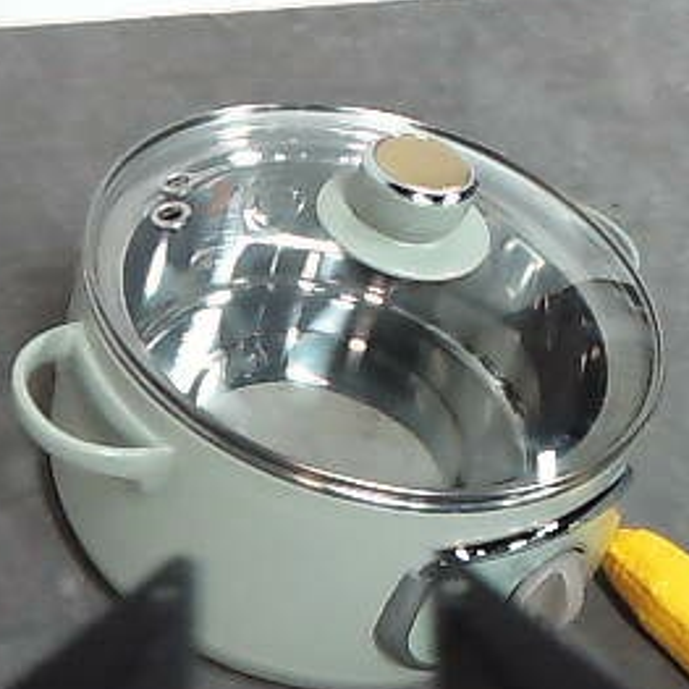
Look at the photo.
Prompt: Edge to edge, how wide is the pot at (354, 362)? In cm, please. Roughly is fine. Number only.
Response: 22

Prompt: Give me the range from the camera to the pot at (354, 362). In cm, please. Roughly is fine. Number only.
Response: 59

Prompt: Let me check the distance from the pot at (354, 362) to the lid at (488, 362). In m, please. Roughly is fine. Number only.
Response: 0.07

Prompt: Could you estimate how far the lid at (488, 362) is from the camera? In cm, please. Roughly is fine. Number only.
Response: 56

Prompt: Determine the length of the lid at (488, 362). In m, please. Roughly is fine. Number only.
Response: 0.24

